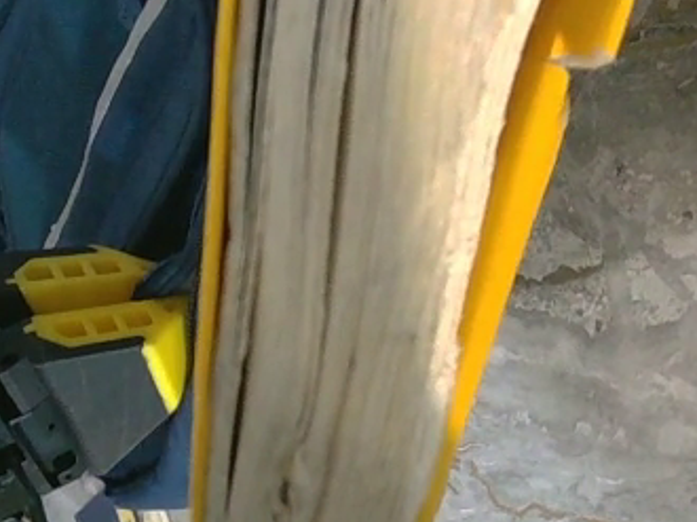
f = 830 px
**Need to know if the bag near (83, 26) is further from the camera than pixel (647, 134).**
Yep

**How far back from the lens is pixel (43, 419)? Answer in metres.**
Roughly 0.255 m

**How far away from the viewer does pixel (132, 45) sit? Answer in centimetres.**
Roughly 29.9 cm

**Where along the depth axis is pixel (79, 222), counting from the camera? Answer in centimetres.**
Roughly 35.7 cm

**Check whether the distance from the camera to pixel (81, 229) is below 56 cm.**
Yep

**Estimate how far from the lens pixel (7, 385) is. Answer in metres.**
Roughly 0.246 m

